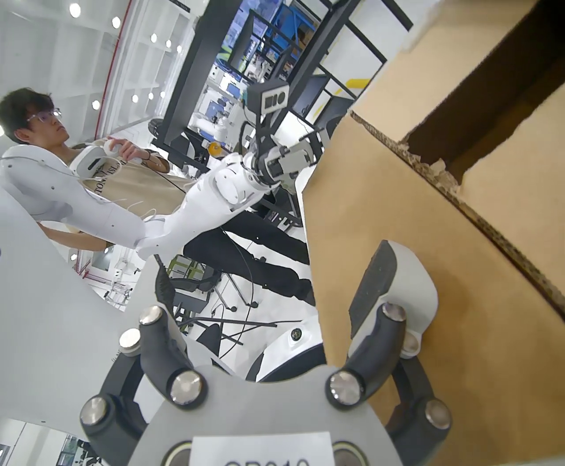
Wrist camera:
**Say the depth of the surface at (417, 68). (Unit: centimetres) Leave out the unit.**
17.2

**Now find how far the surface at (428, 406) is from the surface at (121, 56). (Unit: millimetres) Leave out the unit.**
6691

